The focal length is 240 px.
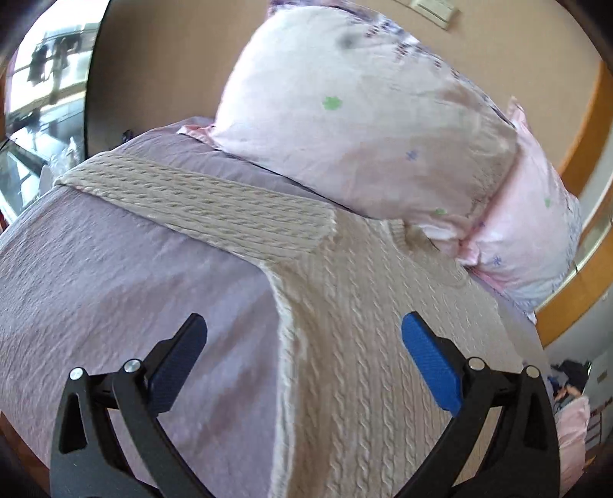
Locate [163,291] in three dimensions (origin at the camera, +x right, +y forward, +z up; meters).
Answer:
(-0.118, 0.168, -0.034)

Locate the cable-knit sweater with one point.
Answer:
(345, 345)

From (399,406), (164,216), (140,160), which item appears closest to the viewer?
(399,406)

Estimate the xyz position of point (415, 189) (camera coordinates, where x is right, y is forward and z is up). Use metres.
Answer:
(0.173, 0.335, 0.097)

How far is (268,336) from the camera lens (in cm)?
18.4

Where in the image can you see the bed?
(96, 287)

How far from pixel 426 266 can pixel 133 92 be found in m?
0.913

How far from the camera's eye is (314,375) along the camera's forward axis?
6.50 inches

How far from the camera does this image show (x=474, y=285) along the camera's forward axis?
1.308 feet

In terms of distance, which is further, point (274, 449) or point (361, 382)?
point (361, 382)

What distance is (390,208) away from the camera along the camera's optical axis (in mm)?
359

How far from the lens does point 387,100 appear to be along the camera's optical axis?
0.270 metres

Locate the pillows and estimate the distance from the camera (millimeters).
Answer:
[364, 126], 287 millimeters

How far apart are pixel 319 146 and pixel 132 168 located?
265mm

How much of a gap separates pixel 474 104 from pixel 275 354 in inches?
18.35

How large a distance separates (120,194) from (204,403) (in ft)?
0.791

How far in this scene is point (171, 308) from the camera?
162 mm

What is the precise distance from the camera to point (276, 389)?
155 mm

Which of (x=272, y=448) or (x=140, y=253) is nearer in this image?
(x=272, y=448)

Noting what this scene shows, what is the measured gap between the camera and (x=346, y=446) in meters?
0.132
